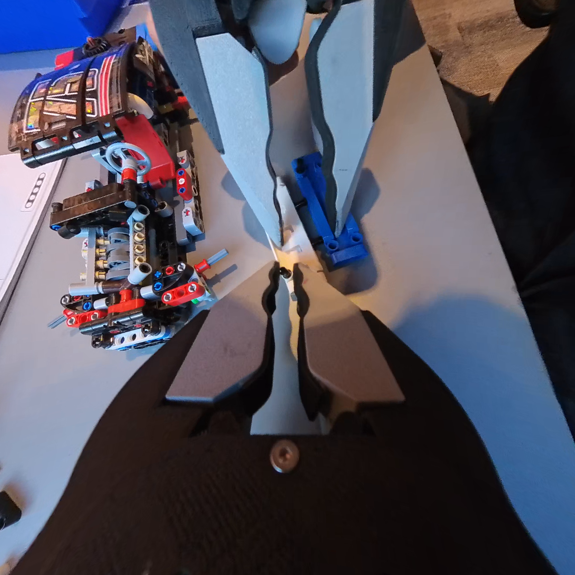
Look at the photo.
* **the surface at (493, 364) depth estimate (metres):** 0.132
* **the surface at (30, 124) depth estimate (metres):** 0.142
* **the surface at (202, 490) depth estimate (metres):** 0.045
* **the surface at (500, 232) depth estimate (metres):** 0.158
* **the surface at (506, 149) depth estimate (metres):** 0.165
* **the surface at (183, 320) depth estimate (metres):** 0.160
